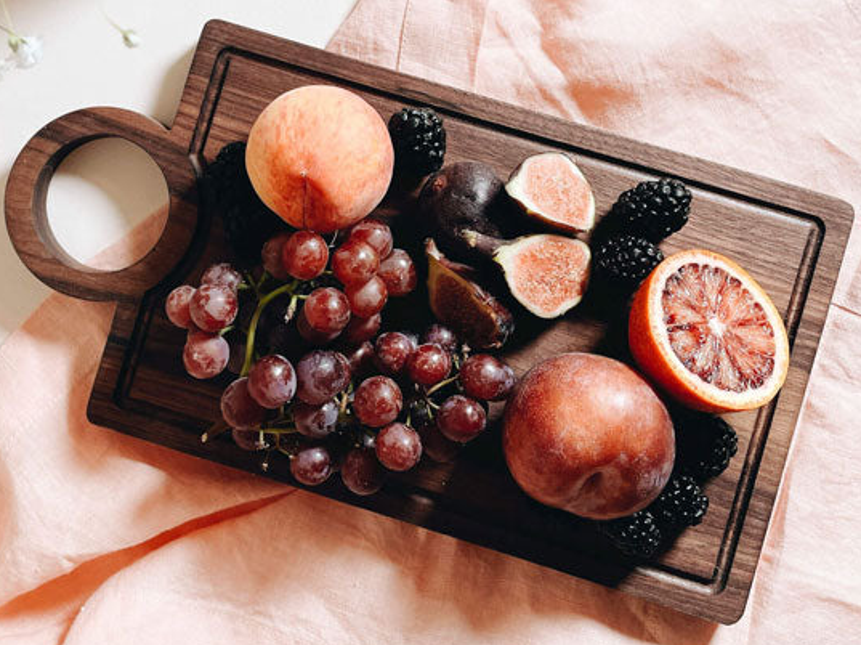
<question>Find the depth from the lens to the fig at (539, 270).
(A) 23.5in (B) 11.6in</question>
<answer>A</answer>
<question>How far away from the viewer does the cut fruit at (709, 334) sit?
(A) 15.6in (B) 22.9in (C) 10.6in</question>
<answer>B</answer>
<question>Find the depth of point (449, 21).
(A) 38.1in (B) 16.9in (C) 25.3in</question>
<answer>C</answer>
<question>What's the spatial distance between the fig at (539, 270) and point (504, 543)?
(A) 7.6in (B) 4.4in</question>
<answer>B</answer>
